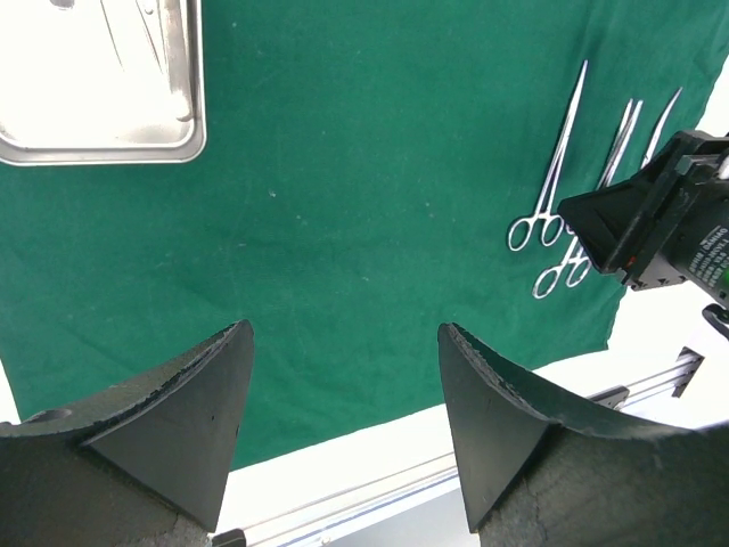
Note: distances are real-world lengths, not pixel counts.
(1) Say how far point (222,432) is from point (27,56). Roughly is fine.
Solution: 19 centimeters or so.
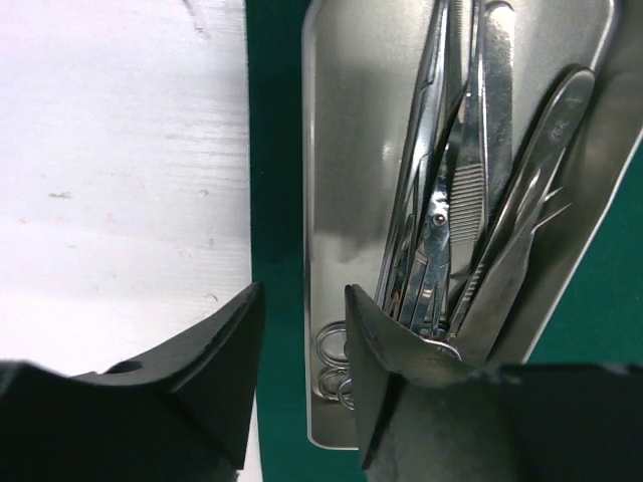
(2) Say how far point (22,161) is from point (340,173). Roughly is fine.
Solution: 11 centimeters or so.
